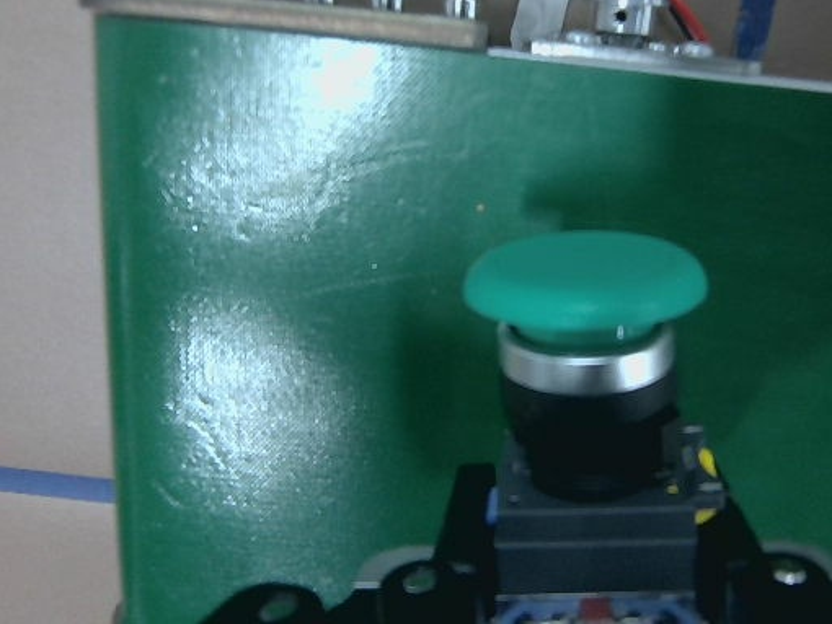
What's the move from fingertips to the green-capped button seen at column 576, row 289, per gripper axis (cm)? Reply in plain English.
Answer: The move is 0.4 centimeters to the left, 5.2 centimeters up and 2.7 centimeters back.
